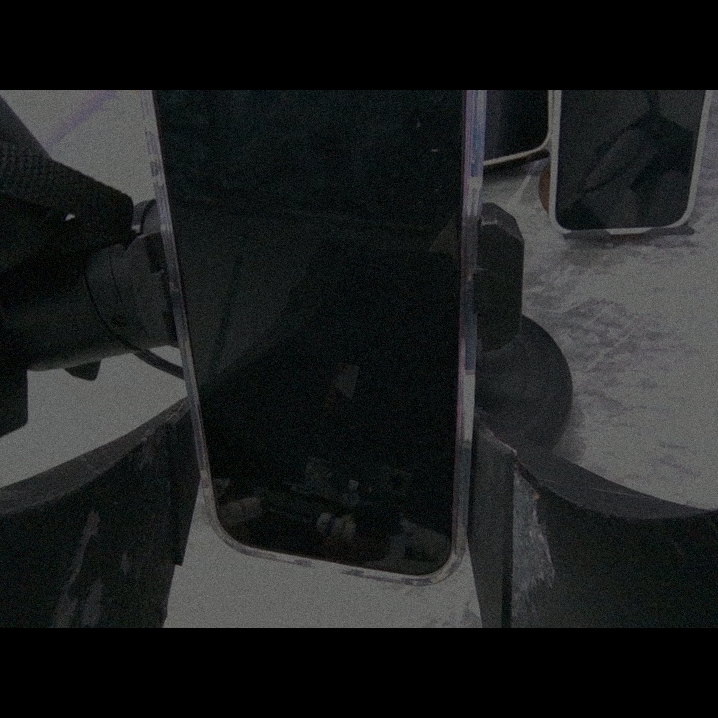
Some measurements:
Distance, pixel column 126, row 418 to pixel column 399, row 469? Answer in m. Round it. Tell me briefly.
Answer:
About 0.26 m, straight-line.
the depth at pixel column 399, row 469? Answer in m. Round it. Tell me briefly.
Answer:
Roughly 0.12 m.
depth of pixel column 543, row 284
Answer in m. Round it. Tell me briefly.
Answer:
The depth is 0.30 m.
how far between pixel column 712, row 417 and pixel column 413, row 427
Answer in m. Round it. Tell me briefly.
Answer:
My estimate is 0.20 m.
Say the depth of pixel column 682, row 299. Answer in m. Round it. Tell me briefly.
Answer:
Its depth is about 0.27 m.
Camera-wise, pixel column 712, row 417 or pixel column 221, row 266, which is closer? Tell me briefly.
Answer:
Pixel column 221, row 266.
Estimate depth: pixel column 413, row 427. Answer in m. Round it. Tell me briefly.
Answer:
I'd estimate 0.11 m.
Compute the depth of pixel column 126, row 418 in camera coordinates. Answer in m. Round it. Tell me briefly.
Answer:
Pixel column 126, row 418 sits about 0.32 m away.
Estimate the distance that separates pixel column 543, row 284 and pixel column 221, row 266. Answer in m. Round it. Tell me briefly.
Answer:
I'd say 0.24 m.
